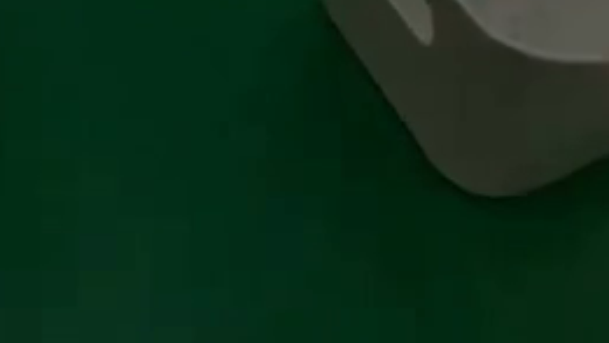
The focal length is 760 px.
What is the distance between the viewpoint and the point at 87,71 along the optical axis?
28.7 centimetres

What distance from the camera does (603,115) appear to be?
0.745ft

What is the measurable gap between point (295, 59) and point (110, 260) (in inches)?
4.05

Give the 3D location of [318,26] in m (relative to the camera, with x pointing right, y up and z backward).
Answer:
(0.005, 0.055, -0.299)

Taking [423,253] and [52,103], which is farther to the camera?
[52,103]

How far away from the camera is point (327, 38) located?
29.6 centimetres

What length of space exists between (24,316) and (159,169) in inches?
2.65

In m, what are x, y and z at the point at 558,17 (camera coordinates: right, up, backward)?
(0.097, 0.058, -0.300)

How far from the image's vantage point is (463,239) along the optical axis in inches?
9.83

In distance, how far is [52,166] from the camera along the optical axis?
0.264 m

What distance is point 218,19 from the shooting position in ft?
0.987

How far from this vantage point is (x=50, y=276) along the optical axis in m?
0.241

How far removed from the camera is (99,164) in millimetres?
264

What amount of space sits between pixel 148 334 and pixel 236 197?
0.184 feet

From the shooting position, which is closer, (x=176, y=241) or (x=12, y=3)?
(x=176, y=241)

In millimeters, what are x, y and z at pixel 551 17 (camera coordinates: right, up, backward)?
(94, 58, -300)

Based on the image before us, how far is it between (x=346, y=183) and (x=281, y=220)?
0.026 m

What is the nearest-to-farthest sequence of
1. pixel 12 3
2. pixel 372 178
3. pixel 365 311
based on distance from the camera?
pixel 365 311, pixel 372 178, pixel 12 3

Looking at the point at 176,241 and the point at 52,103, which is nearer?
the point at 176,241

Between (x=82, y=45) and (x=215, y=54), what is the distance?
0.170ft

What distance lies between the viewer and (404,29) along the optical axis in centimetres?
22.7

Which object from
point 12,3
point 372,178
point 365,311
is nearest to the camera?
point 365,311

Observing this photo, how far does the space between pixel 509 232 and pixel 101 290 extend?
134 millimetres
